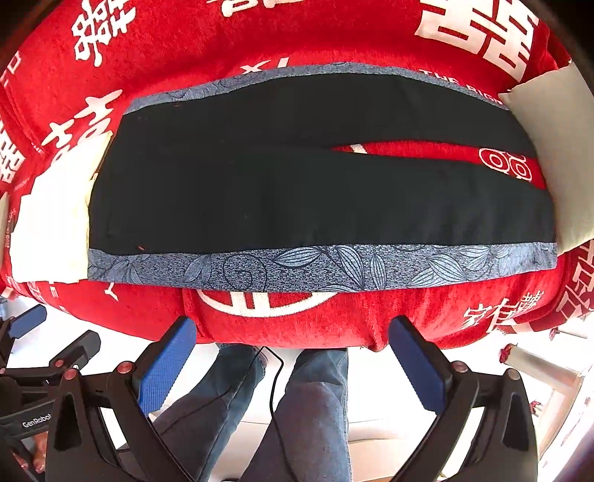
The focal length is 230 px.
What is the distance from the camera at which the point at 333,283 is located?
0.801ft

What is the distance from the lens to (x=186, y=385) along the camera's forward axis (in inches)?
27.56

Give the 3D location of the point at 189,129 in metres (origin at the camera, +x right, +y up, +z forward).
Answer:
(-0.145, 0.176, 0.270)

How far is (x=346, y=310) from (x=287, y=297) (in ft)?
0.23

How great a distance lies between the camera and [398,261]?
9.32 inches

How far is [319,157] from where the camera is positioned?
247mm

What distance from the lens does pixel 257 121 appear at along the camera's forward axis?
0.885ft

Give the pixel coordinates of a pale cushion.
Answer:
(550, 156)

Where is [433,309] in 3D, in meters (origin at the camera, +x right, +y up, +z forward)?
(0.186, -0.073, 0.255)

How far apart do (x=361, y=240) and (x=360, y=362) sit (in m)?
0.61

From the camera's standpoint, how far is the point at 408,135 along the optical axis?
25.0cm

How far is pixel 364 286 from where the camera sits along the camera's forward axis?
0.787ft

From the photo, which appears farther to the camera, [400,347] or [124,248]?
[124,248]

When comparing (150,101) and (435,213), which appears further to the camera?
(150,101)

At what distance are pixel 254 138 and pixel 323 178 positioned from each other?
0.351 ft

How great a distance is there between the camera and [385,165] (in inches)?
9.48

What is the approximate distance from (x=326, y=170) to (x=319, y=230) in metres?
0.07

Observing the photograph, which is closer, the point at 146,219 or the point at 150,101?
the point at 146,219
